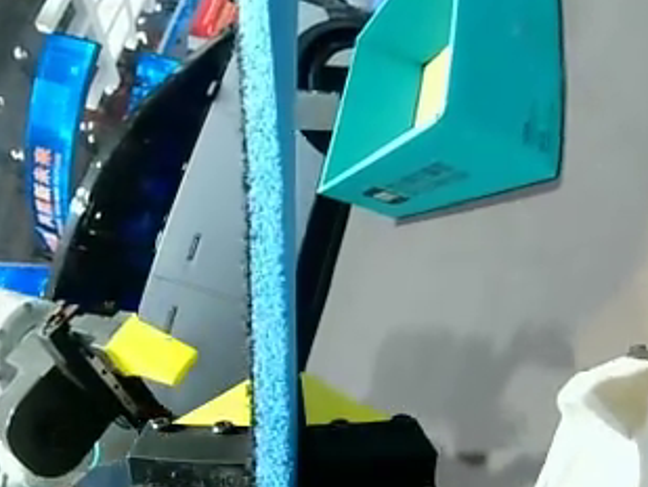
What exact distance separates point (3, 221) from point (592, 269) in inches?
303.15

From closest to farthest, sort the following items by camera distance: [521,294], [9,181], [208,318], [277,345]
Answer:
[277,345] → [521,294] → [208,318] → [9,181]

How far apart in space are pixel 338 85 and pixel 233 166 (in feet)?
3.043

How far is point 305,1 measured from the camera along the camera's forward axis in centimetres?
282.2

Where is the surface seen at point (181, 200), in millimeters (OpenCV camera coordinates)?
(-821, -246, 2475)

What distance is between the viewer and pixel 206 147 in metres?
2.523

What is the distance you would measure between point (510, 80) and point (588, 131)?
8.7cm

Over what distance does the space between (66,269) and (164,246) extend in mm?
674

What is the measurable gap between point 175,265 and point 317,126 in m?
1.840

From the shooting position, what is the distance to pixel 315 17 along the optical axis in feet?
9.237

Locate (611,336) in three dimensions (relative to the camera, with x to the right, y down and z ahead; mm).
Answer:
(212, 71, 274)

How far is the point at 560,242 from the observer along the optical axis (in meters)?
0.357

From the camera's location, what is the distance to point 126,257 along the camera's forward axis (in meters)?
2.576

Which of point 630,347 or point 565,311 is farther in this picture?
point 565,311

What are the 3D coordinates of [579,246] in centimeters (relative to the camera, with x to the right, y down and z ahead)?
(21.7, 0.6, 33.3)

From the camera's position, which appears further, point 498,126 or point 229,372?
point 229,372

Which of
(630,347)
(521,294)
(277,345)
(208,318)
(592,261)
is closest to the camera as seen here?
(277,345)

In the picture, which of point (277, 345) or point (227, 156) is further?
point (227, 156)

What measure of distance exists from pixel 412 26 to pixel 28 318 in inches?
25.71

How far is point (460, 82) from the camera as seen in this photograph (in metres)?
0.344

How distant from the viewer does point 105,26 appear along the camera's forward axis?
6.032 meters

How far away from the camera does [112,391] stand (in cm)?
25.7

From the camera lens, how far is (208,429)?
0.087 m
